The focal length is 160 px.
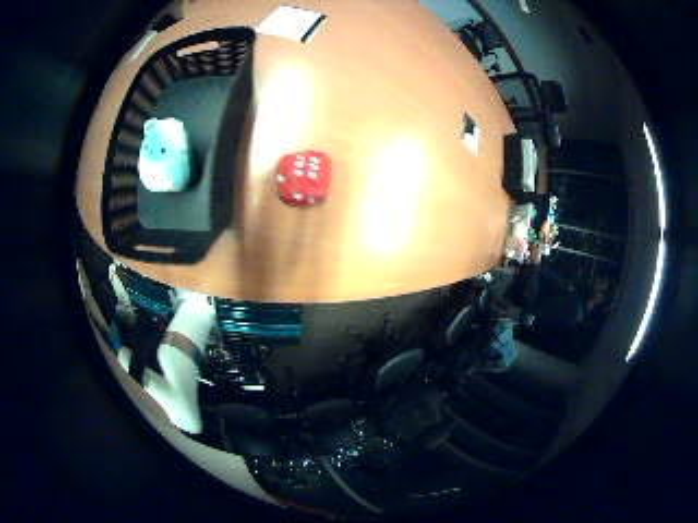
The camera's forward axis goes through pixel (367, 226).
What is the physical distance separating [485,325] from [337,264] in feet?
7.570

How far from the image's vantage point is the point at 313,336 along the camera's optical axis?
1210 mm

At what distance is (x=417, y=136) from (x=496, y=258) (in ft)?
3.735

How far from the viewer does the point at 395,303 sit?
1.636 metres

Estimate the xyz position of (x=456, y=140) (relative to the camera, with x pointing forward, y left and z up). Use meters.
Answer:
(0.554, -0.354, 0.329)

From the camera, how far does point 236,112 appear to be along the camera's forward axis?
0.174 meters

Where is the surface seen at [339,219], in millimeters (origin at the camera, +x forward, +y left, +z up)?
(373, 67, 10)

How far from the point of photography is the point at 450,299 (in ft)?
7.386

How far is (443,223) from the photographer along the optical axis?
1.892 feet

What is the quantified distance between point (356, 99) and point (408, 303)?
1.951m

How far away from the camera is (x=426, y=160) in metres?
0.483

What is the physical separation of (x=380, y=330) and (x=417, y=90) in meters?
2.000

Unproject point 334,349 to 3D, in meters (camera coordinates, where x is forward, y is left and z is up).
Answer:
(1.345, 0.332, -1.264)

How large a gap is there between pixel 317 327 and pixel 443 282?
115.6 centimetres

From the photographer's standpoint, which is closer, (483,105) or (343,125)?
(343,125)

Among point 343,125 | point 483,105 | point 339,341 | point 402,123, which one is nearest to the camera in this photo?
point 343,125

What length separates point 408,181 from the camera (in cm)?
45.9

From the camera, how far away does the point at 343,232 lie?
15.15 inches

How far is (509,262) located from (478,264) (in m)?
0.701

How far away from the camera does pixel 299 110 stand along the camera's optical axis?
0.940 feet

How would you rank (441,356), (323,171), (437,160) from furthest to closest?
(441,356)
(437,160)
(323,171)

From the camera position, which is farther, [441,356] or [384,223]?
[441,356]

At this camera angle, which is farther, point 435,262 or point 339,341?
point 339,341
